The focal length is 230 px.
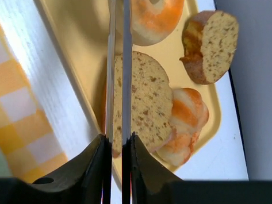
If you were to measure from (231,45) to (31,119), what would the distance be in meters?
0.295

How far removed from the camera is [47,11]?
21.5 cm

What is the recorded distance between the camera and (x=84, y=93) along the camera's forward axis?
24.0 cm

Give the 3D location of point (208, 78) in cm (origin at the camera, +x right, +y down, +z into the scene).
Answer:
(10.9, -3.6, 34.4)

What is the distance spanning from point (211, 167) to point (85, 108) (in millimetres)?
276

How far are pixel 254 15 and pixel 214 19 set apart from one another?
0.339 ft

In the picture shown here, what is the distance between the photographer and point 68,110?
0.242m

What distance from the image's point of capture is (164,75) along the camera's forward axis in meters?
0.265

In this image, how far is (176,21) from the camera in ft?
0.734

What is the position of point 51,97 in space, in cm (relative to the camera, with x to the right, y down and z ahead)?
(-8.7, -0.5, 23.0)

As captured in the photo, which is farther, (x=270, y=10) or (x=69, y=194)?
(x=270, y=10)

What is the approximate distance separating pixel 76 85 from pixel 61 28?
0.061m

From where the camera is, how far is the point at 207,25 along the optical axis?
324 millimetres

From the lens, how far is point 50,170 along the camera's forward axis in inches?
8.69

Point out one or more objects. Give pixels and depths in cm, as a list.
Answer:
- pale knotted roll (185, 123): 28.1 cm

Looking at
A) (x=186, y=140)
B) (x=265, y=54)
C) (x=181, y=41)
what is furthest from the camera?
(x=265, y=54)

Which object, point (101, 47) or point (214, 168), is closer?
point (101, 47)

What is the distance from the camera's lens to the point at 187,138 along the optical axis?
0.295 metres
